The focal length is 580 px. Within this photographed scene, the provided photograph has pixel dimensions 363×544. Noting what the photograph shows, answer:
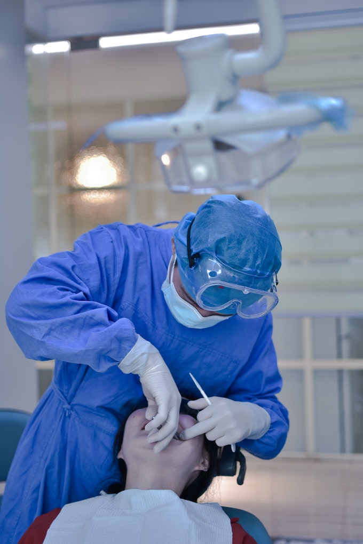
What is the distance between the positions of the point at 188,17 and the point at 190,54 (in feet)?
5.64

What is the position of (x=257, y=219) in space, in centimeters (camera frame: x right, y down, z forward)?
(16, -11, 126)

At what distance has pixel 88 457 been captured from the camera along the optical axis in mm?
1431

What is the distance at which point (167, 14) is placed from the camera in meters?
1.16

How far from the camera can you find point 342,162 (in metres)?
2.94

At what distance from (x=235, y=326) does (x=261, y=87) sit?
1.93 metres

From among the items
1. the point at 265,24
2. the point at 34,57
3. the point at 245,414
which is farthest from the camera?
the point at 34,57

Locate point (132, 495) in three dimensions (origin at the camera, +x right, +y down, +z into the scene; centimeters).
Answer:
(-12, 54, 141)

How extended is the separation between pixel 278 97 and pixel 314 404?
213 cm

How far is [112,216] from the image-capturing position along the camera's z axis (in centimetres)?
318

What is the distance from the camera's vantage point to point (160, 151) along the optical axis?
160 centimetres

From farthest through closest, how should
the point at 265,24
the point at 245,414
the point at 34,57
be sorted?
the point at 34,57
the point at 245,414
the point at 265,24

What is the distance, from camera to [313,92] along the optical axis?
2.92 m

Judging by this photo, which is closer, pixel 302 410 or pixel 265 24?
pixel 265 24

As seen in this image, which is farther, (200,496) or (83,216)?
(83,216)

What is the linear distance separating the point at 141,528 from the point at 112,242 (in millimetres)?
662

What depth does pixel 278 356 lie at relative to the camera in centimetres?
316

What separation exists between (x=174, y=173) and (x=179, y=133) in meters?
0.28

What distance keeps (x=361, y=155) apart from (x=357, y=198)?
21 cm

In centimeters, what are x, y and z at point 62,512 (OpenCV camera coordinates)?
(-28, 56, 135)

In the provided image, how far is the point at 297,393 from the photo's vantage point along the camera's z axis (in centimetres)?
316

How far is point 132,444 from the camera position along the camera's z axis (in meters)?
1.44

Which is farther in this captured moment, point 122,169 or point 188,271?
point 122,169
